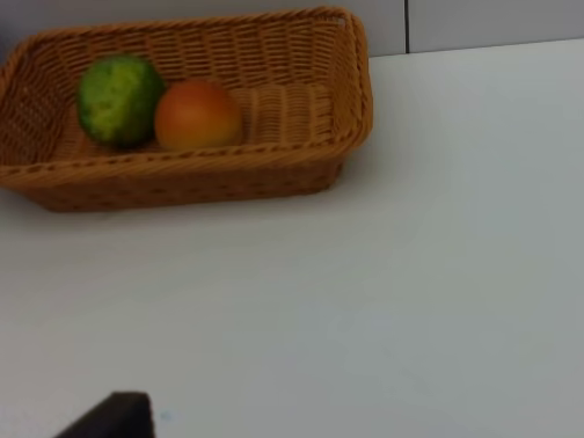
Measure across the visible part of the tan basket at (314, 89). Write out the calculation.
Physical span ≈ 14.9 cm
Opposite edges: (176, 21), (191, 203)
Span in pixels = √((191 - 176)² + (203 - 21)²) = 183 px
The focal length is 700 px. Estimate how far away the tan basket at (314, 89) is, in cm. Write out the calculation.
Distance = focal length · physical span / span in pixels = 700 · 14.9 / 183 = 57.0 cm
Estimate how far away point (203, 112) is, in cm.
50.4
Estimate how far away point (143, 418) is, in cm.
12.5
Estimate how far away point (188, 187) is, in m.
0.50
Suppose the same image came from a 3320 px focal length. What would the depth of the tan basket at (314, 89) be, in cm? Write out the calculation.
Distance = focal length · physical span / span in pixels = 3320 · 14.9 / 183 = 270.3 cm
